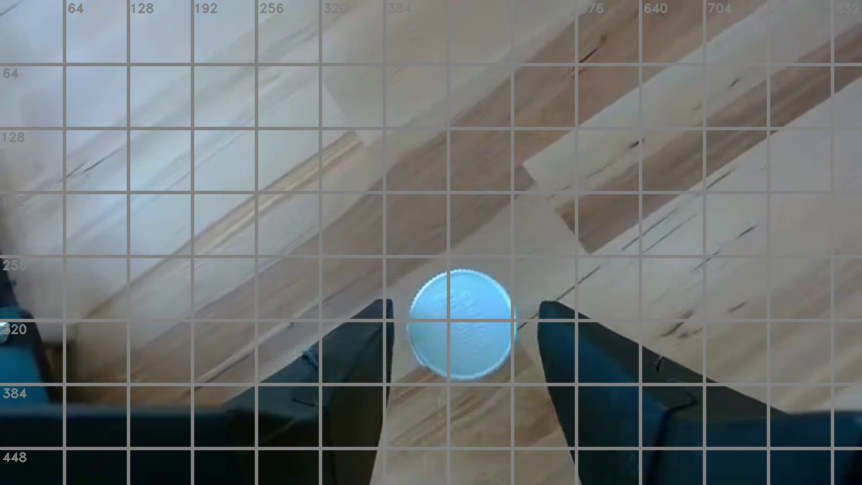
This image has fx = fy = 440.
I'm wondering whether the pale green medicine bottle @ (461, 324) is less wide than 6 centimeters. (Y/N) Y
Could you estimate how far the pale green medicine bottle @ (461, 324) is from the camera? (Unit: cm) 10.5
